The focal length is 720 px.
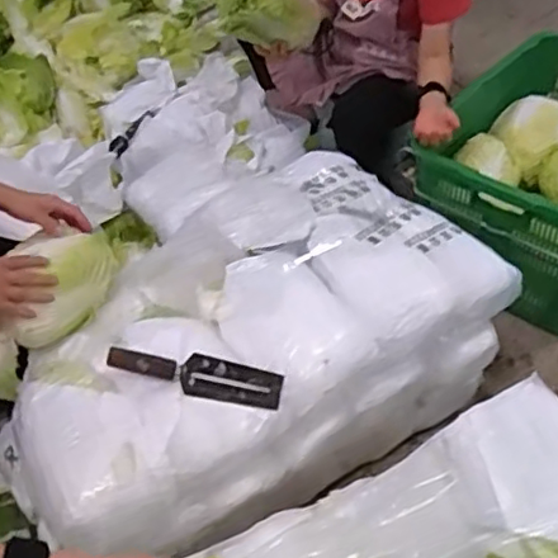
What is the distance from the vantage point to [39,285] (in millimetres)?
1299

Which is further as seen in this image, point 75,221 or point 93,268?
point 75,221

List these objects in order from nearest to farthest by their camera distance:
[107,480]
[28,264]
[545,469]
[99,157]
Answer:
[545,469]
[107,480]
[28,264]
[99,157]

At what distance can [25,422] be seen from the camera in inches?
41.78

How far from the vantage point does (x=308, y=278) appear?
120.2 cm

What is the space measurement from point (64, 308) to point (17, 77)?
139.5cm

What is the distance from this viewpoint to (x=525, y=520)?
862 mm

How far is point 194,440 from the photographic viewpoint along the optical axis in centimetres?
102.9

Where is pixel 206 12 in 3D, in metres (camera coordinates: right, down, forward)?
(-0.282, -1.035, 2.763)

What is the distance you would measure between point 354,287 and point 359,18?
1.157 m

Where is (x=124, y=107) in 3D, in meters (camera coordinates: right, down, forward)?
(-0.487, -0.543, 2.256)

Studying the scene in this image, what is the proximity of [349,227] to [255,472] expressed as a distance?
44.1 cm

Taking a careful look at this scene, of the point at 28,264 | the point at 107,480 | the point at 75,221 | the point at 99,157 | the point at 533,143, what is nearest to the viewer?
the point at 107,480

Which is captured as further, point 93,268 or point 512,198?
point 512,198

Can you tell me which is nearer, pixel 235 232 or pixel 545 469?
pixel 545 469

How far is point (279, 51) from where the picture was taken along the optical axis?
239.8 cm

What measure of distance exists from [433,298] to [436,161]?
1.884ft

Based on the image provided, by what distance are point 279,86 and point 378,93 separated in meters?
0.653

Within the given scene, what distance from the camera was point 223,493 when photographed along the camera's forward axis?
3.756 feet

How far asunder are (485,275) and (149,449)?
58.6cm

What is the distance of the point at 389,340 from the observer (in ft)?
3.689

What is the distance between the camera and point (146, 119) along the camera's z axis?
2.267 m

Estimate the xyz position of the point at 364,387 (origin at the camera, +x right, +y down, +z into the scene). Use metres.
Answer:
(0.140, 0.177, 1.204)
